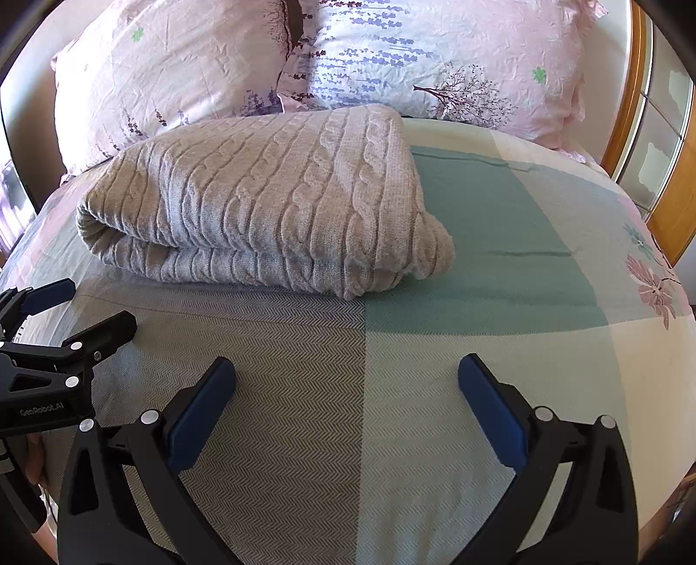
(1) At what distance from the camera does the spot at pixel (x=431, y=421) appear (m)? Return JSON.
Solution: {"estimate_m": 0.110}
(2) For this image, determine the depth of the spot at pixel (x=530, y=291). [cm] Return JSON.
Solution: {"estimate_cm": 15.2}
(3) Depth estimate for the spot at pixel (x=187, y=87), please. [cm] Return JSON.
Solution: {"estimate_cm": 23.2}
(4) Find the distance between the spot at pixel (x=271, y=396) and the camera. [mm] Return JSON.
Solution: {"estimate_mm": 120}
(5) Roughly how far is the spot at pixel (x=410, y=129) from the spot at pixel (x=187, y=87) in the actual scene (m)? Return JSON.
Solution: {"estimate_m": 0.302}
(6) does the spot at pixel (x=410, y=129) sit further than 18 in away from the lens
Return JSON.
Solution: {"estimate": false}
